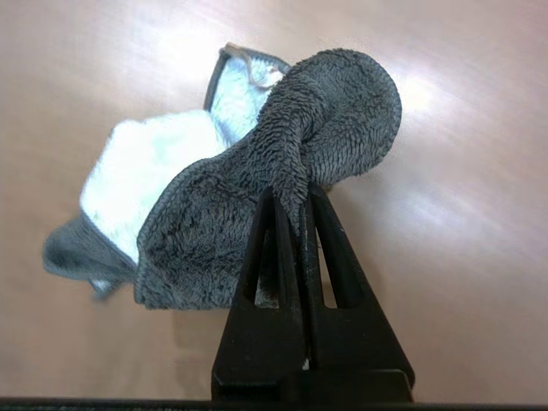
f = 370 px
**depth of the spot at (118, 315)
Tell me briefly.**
The camera sees the spot at (118, 315) at a depth of 23.1 cm.

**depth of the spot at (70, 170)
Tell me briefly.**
The camera sees the spot at (70, 170) at a depth of 22.4 cm.

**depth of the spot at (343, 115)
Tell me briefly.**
The camera sees the spot at (343, 115) at a depth of 12.8 cm.

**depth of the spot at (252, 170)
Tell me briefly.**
The camera sees the spot at (252, 170) at a depth of 12.7 cm.

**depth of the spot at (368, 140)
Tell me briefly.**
The camera sees the spot at (368, 140) at a depth of 12.7 cm.

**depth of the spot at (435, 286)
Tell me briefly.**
The camera sees the spot at (435, 286) at a depth of 20.7 cm.

